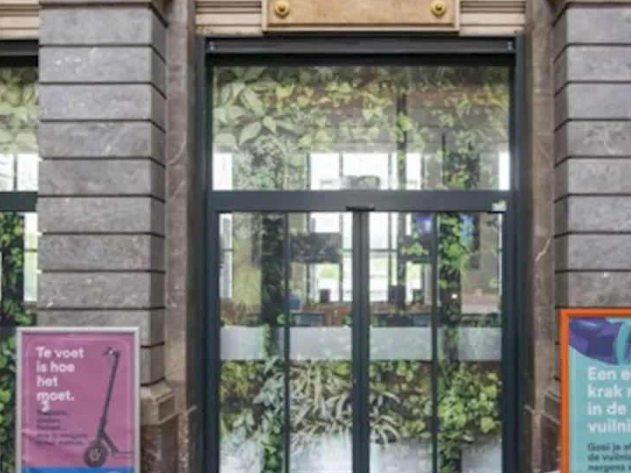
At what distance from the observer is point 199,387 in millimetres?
9467

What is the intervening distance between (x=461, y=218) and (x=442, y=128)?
3.29ft

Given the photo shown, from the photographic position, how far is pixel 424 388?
9550mm

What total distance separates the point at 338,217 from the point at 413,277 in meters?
1.02

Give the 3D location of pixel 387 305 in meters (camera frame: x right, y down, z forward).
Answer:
(0.77, 0.73, 9.62)

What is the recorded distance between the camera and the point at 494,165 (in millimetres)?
9701

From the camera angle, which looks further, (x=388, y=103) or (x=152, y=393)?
(x=388, y=103)

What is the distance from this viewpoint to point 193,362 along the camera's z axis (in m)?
9.29

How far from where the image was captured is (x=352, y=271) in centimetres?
963

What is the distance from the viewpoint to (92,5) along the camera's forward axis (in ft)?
28.0

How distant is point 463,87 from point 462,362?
2.96 m

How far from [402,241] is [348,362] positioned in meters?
1.41

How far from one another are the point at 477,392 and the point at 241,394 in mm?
2507

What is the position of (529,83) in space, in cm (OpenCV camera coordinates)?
(220, -158, 932)

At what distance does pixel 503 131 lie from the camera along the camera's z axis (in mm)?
9736

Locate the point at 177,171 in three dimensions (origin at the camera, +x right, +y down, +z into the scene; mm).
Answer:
(-1354, -639, 9068)

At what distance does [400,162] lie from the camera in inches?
385

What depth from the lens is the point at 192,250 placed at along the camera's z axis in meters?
9.31

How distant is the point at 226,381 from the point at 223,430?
527 millimetres

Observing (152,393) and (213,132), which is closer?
(152,393)

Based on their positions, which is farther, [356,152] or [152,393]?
[356,152]
